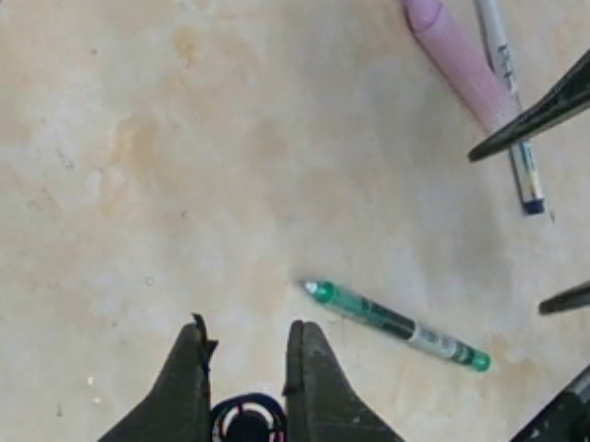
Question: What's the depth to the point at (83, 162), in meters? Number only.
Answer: 0.264

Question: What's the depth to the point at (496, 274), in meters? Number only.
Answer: 0.431

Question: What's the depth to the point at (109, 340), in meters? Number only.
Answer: 0.257

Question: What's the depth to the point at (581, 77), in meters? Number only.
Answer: 0.313

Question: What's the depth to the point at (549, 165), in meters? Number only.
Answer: 0.497

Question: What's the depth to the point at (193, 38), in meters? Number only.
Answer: 0.310

